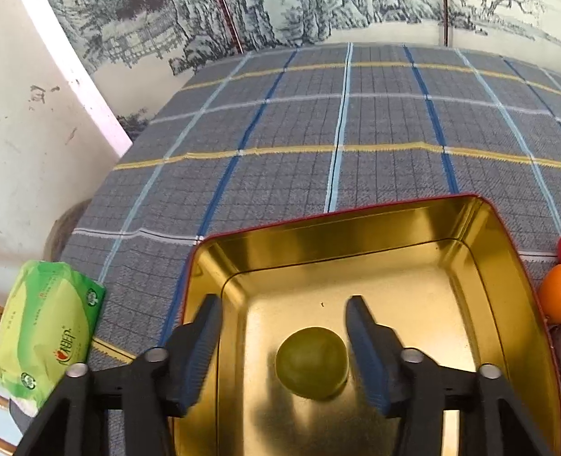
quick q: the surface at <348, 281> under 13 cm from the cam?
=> No
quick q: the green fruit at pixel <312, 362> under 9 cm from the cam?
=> No
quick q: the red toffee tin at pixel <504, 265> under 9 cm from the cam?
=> No
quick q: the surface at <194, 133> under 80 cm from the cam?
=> Yes
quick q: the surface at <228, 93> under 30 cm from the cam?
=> No
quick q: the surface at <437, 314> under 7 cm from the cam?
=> No
